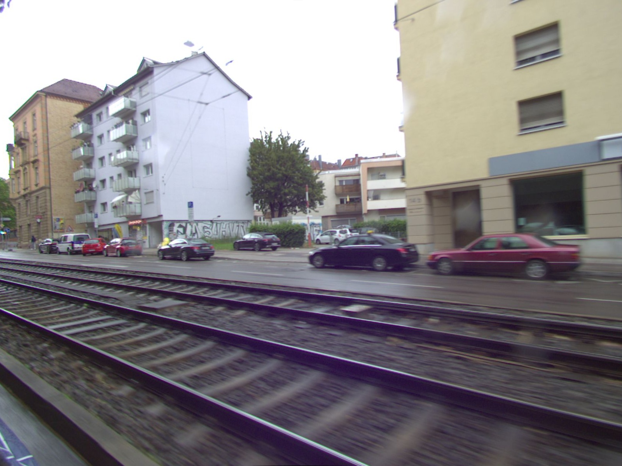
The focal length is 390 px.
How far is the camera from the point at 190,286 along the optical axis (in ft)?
34.5

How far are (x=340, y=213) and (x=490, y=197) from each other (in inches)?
1592

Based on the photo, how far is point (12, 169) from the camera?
58.1 meters

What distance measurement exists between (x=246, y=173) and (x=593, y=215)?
121 feet

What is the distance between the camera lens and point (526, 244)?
12.2 metres

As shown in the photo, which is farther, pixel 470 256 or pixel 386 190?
pixel 386 190

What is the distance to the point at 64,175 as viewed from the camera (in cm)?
5087

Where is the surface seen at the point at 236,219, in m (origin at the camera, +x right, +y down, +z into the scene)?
(-8.67, -1.47, 44.94)

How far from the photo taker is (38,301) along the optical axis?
339 inches

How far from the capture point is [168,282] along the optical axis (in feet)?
37.3

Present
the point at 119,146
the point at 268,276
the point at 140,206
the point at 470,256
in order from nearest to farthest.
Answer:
the point at 268,276, the point at 470,256, the point at 140,206, the point at 119,146

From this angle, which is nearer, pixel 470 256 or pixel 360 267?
pixel 470 256

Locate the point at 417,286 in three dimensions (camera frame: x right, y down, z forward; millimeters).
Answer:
(2681, 1303, 9849)

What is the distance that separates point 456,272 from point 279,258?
10.7 metres

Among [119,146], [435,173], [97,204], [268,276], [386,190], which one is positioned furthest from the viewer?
[386,190]

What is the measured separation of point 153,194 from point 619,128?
3596 centimetres

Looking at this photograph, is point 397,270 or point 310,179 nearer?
point 397,270

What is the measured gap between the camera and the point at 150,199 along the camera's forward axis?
3885 centimetres

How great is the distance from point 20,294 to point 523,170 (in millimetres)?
18124

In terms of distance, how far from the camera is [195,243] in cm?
2341

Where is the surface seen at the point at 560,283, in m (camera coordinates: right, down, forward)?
(6.37, 1.26, 10.08)

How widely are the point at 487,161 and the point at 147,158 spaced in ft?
107

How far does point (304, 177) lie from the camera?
45922 mm
